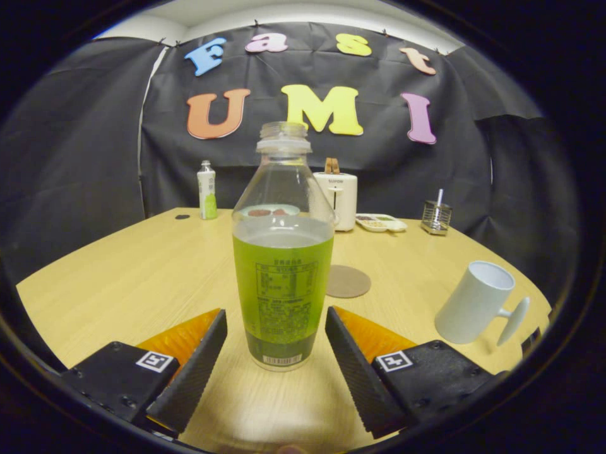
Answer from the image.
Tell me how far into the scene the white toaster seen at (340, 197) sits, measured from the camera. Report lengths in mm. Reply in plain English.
Its depth is about 501 mm.
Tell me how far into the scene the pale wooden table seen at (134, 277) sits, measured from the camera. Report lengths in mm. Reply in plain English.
Its depth is about 225 mm.
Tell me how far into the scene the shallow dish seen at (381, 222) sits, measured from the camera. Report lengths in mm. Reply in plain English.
Its depth is about 605 mm.
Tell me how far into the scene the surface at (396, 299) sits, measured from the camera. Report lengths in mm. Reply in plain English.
Its depth is about 243 mm.
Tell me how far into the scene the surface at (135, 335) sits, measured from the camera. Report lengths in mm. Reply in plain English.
Its depth is about 122 mm.
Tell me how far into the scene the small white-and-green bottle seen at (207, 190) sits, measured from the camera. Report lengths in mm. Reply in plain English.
Its depth is about 581 mm.
